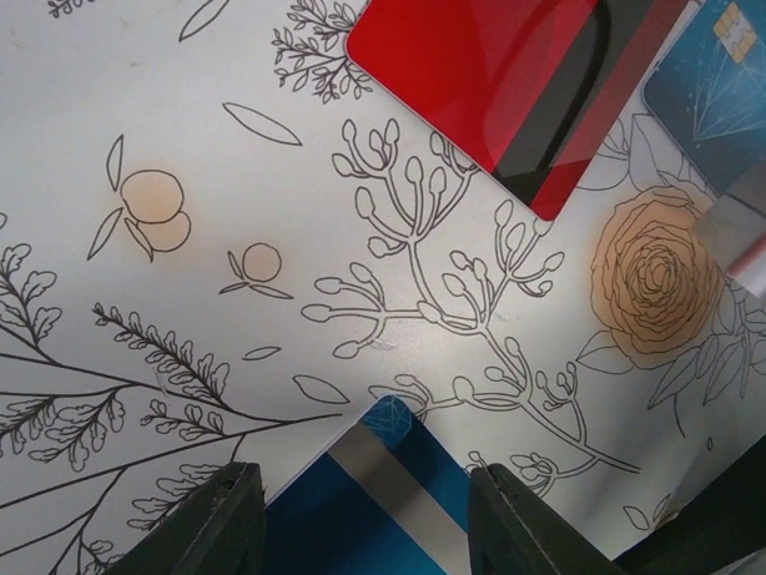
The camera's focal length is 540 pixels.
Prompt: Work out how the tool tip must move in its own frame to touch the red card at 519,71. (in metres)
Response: right: 0.029 m / up: 0.067 m / forward: 0.040 m

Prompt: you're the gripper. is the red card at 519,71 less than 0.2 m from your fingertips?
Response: yes

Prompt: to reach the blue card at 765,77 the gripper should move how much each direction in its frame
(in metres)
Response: right: 0.091 m / up: 0.065 m / forward: 0.062 m

